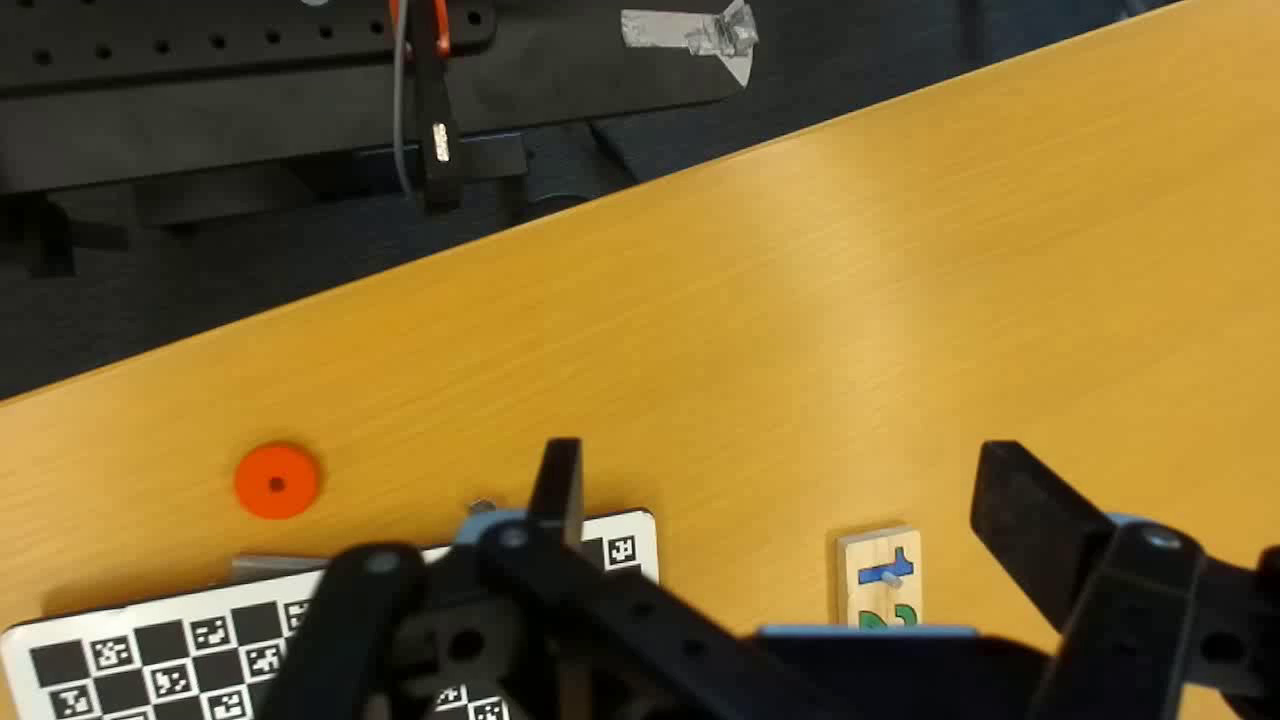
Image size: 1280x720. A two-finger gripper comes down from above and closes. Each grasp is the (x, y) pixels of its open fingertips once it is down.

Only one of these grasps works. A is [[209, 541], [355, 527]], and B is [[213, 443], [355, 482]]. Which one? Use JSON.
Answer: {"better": "B", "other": "misses"}

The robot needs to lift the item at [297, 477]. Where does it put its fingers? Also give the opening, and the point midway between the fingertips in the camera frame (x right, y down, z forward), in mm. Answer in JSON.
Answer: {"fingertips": [[221, 448], [336, 505]], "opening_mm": 59, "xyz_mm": [-177, 55, 358]}

